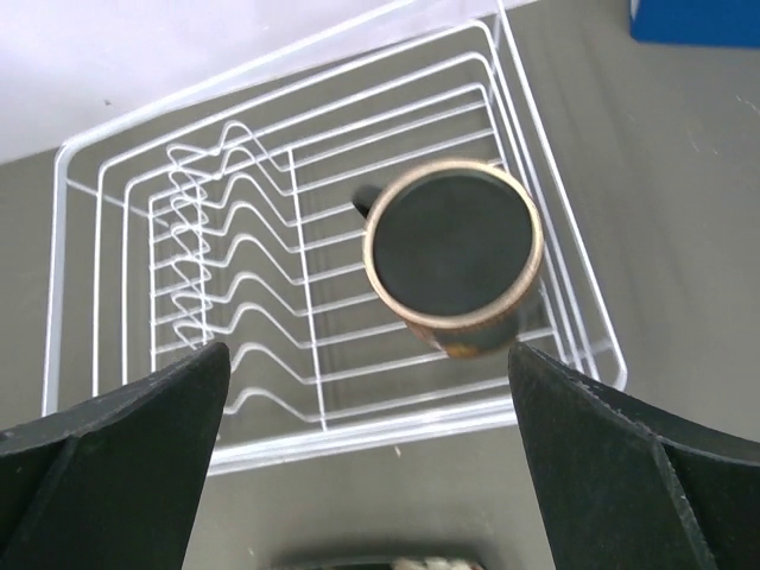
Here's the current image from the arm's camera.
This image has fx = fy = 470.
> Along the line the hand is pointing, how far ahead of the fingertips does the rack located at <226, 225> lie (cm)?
Approximately 27.6 cm.
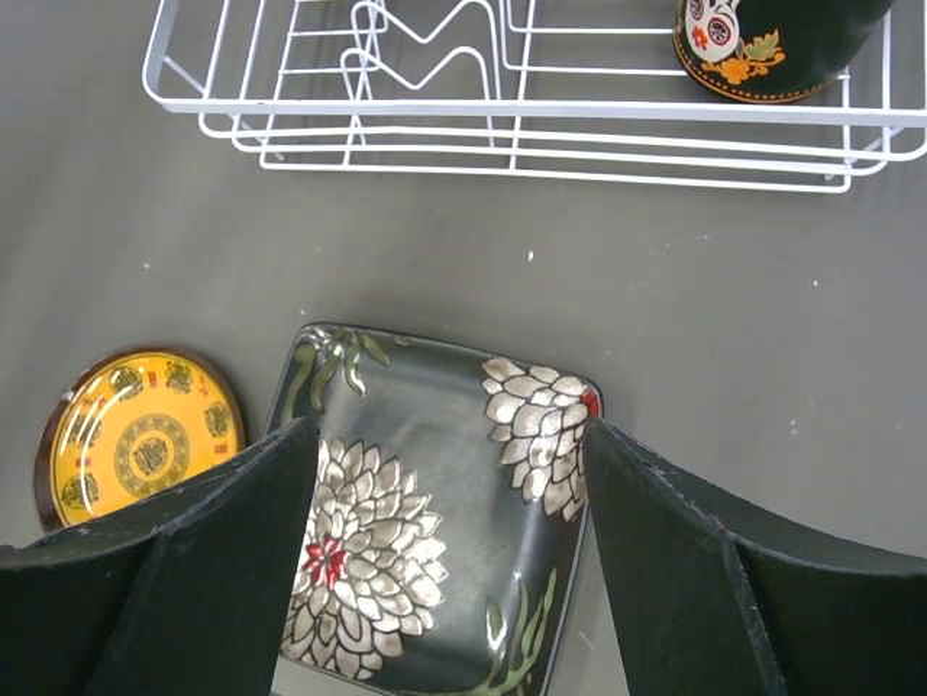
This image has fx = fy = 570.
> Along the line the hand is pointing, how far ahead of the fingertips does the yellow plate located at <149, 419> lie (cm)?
Approximately 13.1 cm.
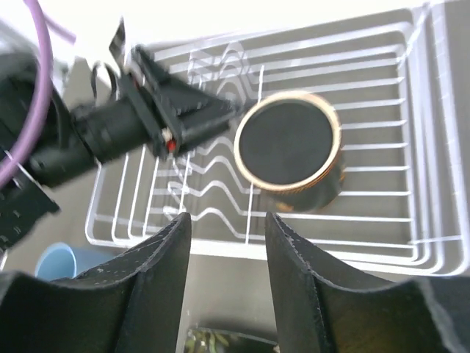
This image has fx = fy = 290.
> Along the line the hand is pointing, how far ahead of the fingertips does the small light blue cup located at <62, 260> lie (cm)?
Approximately 9.5 cm.
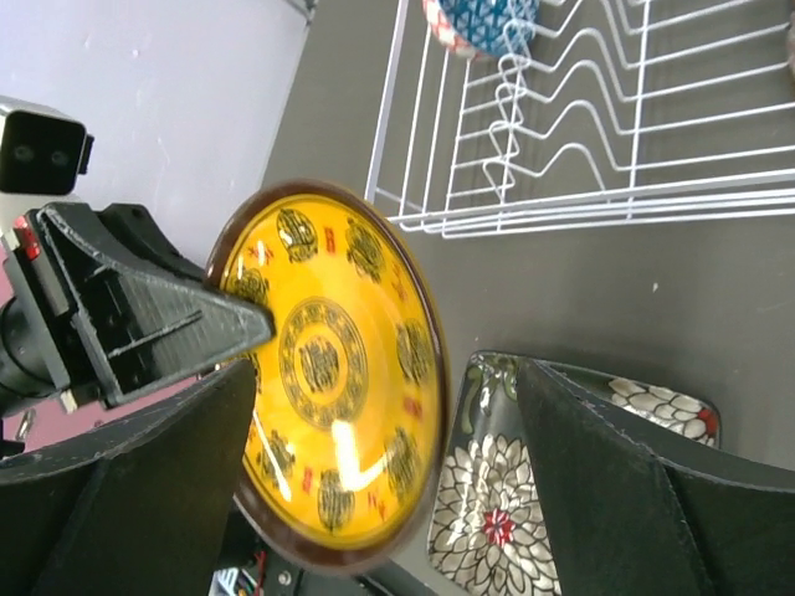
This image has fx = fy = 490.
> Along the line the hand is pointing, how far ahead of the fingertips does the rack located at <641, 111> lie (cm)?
Approximately 28.8 cm.
